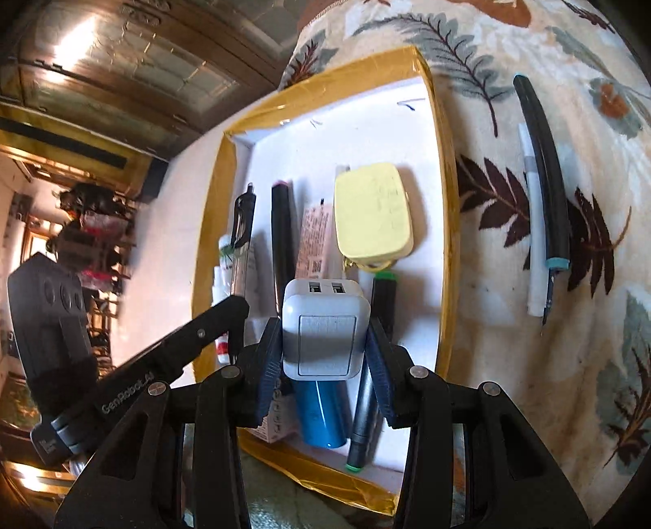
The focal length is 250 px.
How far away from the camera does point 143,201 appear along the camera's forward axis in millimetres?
2183

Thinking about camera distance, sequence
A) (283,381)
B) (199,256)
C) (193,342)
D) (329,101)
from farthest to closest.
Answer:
(199,256) > (329,101) > (283,381) > (193,342)

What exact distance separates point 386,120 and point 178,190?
1931mm

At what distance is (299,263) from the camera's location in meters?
0.19

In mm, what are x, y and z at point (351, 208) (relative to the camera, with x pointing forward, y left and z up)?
(152, -17, 35)

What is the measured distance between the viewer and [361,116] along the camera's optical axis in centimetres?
18.4

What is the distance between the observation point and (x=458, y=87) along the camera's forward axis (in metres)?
0.14

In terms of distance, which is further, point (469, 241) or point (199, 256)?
point (199, 256)

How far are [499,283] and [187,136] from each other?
2.18m

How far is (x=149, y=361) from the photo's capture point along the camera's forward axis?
0.08m

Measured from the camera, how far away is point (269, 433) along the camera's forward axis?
0.16m

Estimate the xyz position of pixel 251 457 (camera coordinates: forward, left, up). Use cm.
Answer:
(16.5, 6.2, -16.6)

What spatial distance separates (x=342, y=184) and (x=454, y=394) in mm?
136

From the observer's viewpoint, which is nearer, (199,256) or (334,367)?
(334,367)

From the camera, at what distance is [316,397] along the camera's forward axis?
15.5cm

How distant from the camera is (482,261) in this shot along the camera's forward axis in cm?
12.8

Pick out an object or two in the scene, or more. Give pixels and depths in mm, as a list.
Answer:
- tray (446, 228): 103 mm
- charger (324, 330): 107 mm

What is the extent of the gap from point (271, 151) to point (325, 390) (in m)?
0.23
